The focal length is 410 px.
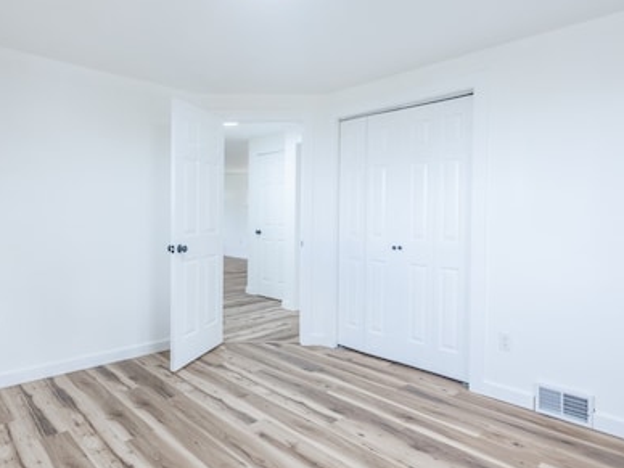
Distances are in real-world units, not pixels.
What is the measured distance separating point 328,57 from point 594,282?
2.13m

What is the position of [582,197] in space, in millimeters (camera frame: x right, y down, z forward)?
(1537, -218, 2506)

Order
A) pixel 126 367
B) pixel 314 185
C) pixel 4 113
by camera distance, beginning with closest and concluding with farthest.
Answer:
pixel 4 113 < pixel 126 367 < pixel 314 185

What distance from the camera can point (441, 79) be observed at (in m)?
3.02

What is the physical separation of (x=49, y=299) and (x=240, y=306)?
2.75 m

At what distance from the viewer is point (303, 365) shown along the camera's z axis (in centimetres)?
332

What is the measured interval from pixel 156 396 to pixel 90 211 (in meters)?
1.48

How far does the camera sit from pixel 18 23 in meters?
2.23

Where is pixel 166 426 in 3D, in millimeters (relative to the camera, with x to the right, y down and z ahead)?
(-823, 1073, 2265)

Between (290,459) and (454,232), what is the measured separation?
6.32 ft

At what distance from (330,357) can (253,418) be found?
123 centimetres

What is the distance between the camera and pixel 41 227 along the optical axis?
9.17ft

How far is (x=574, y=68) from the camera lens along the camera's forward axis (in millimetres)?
2500

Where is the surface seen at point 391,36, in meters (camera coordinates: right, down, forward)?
(0.47, -1.22, 2.54)

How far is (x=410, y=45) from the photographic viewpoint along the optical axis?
2703mm

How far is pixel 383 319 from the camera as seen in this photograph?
3.55 metres

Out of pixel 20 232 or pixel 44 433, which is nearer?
pixel 44 433

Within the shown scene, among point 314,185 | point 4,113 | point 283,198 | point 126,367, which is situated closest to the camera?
point 4,113

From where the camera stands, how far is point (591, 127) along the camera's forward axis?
97.2 inches

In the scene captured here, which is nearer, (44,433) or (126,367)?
(44,433)

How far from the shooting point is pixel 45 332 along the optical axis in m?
2.84

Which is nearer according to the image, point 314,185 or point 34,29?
point 34,29

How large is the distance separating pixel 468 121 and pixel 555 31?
0.70 m
